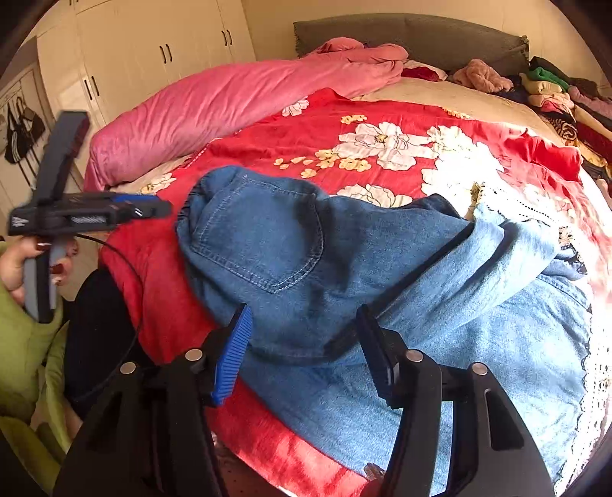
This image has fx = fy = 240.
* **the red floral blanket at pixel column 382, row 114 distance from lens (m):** 0.389
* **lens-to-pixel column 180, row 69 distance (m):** 1.529
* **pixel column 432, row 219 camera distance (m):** 0.154
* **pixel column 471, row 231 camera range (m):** 0.148
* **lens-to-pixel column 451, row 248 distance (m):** 0.147
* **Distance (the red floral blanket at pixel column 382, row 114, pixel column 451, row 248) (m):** 0.364
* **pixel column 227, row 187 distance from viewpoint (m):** 0.228
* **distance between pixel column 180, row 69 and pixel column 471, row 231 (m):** 2.600
